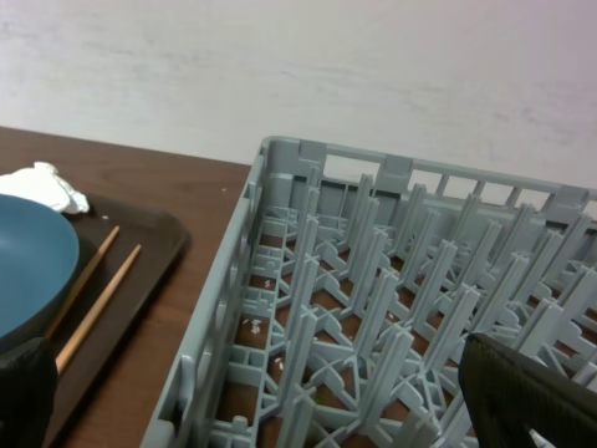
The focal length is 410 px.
Question: Advancing 0.8 m: do the gripper fingertips stop short of the white tissue located at (32,184)? Answer in JSON.
Answer: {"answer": false}

Question: so is the brown tray located at (152,229) more than 0.23 m from the fingertips in a straight line or what? Answer in JSON.
Answer: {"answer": true}

Question: Given that the brown tray located at (152,229) won't move, must the white tissue located at (32,184) go left or right to reach it? Answer in JSON.
Answer: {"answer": "right"}

